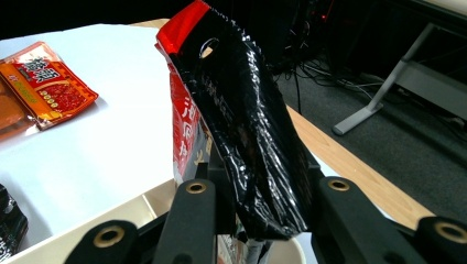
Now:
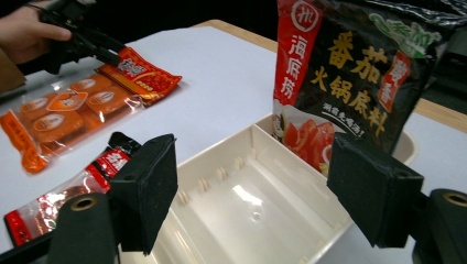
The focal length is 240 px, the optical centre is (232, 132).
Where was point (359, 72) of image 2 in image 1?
hidden
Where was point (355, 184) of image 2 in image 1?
on the gripper
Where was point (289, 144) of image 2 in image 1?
hidden
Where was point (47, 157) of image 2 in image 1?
out of view
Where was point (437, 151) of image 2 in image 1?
hidden
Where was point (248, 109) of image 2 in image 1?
[168, 144]
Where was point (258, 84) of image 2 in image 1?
hidden
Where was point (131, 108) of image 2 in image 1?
[22, 129]
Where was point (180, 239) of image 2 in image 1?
out of view
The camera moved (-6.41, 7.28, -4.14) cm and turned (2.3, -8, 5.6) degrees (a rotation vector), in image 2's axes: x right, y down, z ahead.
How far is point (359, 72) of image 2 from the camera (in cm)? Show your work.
Match in image 1: hidden, so can't triangulate
Estimated depth ≈ 16.0 cm
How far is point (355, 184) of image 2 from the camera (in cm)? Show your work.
Match in image 1: it moves with the camera, so can't triangulate
Estimated depth ≈ 8.2 cm
